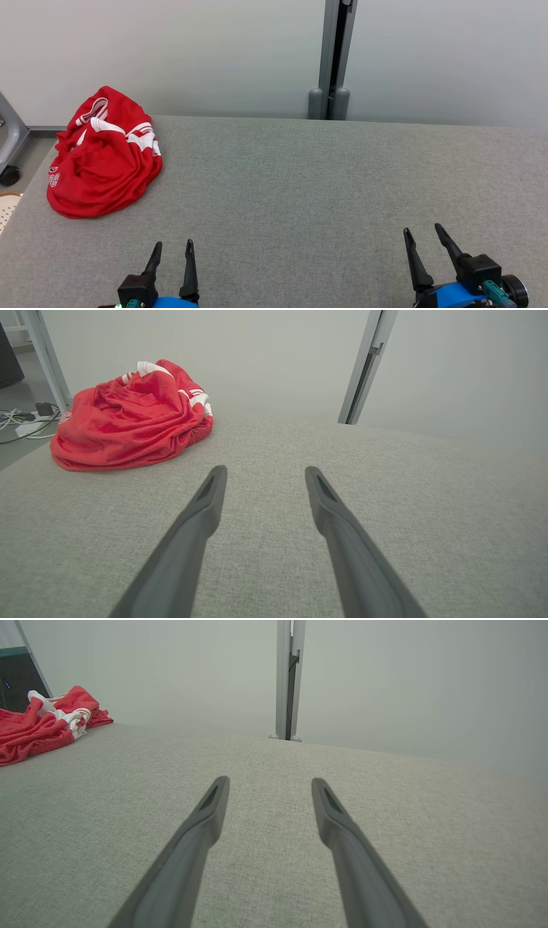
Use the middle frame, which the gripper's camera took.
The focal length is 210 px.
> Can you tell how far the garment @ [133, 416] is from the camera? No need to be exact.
Approximately 26 cm
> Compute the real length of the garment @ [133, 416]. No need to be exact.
Approximately 24 cm
